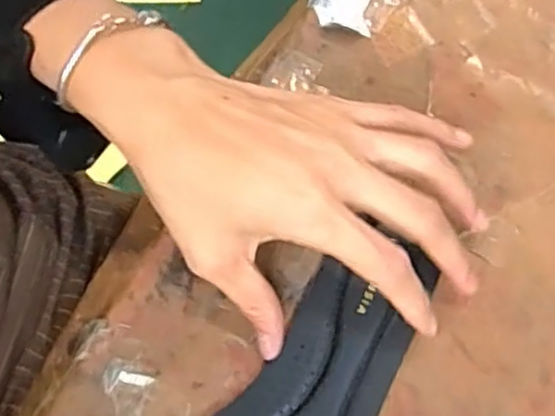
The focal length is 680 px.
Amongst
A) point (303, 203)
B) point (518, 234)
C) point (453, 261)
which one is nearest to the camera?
point (303, 203)

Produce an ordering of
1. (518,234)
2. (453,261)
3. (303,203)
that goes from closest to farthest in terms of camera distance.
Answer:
(303,203), (453,261), (518,234)

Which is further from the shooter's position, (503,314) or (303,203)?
(503,314)

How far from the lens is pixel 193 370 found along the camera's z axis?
321 millimetres

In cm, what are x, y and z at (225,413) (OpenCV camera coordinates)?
(-2.3, 9.4, 31.5)

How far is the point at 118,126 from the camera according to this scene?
27.8 cm

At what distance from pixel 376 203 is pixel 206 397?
0.408ft

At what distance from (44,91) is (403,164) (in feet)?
0.512

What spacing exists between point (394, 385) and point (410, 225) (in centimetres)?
8.0

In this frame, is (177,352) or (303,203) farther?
(177,352)

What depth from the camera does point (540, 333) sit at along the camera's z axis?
0.302 m

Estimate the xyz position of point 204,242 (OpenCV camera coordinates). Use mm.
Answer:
(-29, 14, 279)

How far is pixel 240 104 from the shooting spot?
0.281 metres

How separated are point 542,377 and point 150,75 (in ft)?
0.712

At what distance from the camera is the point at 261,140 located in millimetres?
271

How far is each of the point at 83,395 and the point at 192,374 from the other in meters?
0.051

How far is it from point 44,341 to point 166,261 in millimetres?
101

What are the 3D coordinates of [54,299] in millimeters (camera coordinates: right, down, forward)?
(-122, 51, 394)

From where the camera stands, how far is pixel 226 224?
27.2 cm

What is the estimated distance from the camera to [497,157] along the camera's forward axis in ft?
1.048

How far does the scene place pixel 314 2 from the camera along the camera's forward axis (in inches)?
13.66

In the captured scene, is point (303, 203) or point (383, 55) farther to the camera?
point (383, 55)

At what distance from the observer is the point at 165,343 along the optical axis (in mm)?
325
